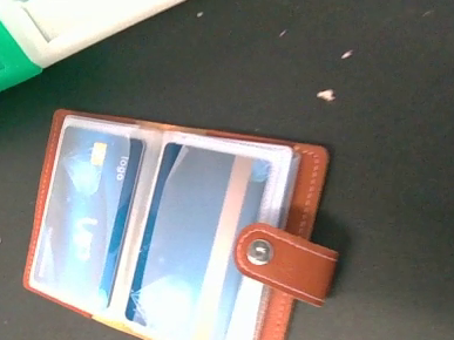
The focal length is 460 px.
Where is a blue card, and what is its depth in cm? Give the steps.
Position in the image: (96, 168)
Edges: (66, 301), (104, 131)
Size in the image = √((104 - 66)² + (301 - 131)²) = 174 px
Physical size ≈ 8.8 cm
Distance = focal length · physical size / size in the image = 460 · 8.8 / 174 = 23.3 cm
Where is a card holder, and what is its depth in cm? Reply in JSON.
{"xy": [295, 257], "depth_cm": 17.2}
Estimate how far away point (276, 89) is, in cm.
20.0
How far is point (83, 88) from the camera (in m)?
0.26
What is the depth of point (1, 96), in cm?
29.0
